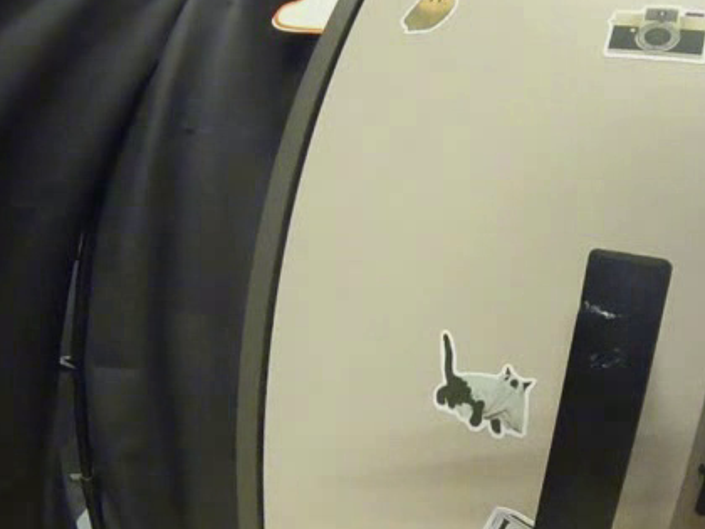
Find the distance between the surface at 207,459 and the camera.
I'd estimate 667mm.
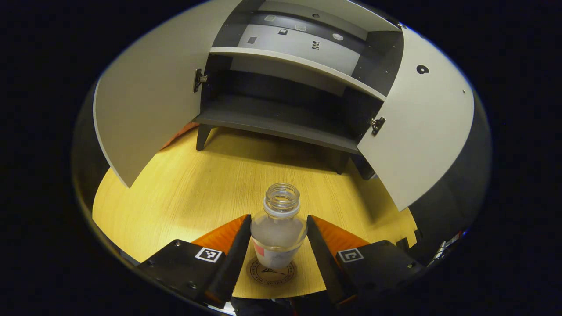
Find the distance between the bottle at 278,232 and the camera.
I'd estimate 112mm.
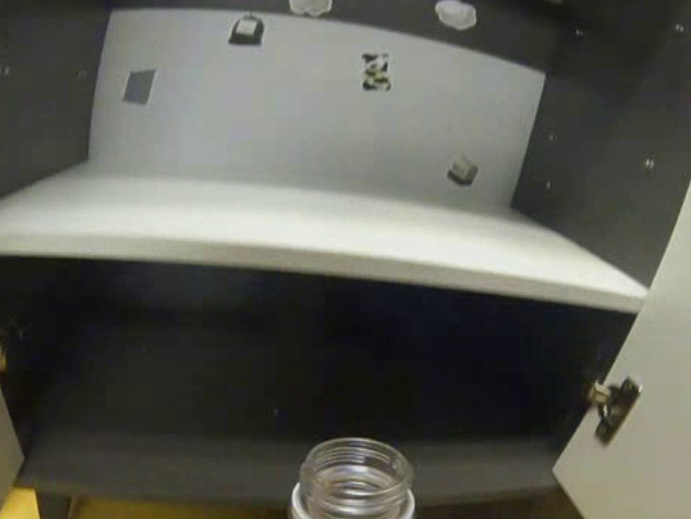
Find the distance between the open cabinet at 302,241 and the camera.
I'd estimate 277mm.
